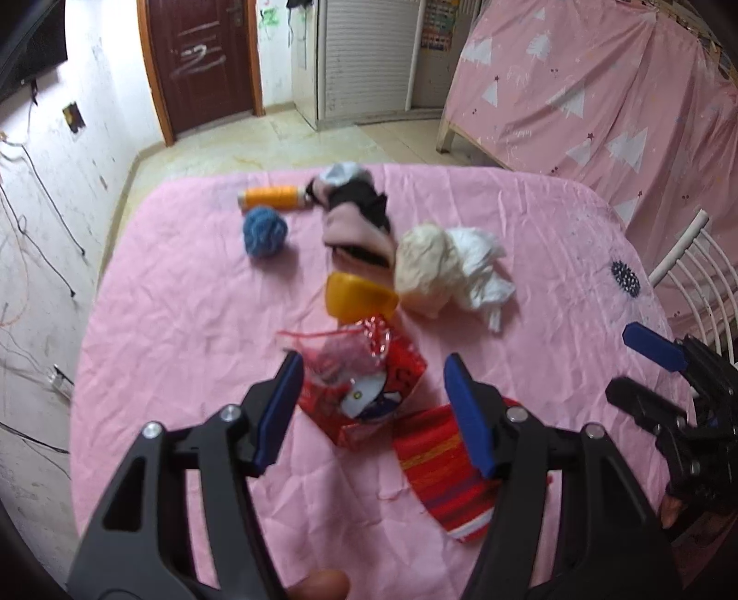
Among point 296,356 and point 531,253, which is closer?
point 296,356

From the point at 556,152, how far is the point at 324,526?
1513mm

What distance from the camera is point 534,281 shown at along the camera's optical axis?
20.2 cm

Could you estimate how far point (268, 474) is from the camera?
115 mm

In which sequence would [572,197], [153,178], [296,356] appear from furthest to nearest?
[153,178], [572,197], [296,356]

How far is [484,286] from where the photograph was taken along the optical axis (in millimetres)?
172

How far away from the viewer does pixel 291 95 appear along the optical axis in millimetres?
1958

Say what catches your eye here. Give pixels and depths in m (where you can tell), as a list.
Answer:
- blue yarn ball [264, 231]: 0.167 m
- pink tablecloth [185, 351]: 0.145 m
- red snack wrapper [369, 393]: 0.118 m
- red striped packet [443, 471]: 0.111 m
- beige crumpled wad [425, 268]: 0.143 m
- orange thread spool [272, 196]

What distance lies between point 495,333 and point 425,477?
102 mm

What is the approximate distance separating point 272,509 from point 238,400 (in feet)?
0.205

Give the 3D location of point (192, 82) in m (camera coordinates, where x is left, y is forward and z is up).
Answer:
(1.416, 1.412, 1.632)

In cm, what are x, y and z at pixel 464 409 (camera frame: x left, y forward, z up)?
(-3.1, 8.9, -4.0)

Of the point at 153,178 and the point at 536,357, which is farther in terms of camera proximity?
the point at 153,178

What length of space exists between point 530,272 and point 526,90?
1423 mm

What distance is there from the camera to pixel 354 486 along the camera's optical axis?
4.60 inches

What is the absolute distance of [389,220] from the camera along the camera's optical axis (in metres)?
0.219

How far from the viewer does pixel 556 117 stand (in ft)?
3.141

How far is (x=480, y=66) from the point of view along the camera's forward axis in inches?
44.51
